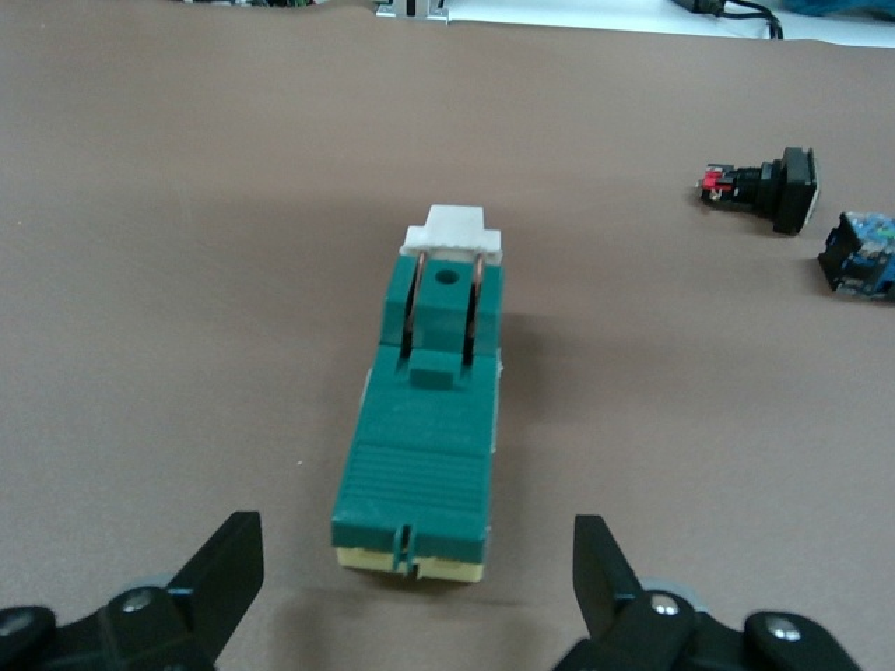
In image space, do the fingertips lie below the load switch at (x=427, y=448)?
Yes.
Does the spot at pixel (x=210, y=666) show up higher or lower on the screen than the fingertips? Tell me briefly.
The spot at pixel (x=210, y=666) is lower in the image.
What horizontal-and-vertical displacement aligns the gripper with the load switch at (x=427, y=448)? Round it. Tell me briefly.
Roughly 0 centimeters to the right and 3 centimeters up.
